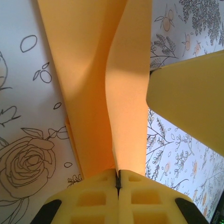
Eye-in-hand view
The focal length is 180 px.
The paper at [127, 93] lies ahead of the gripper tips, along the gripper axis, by 0.8 inches.
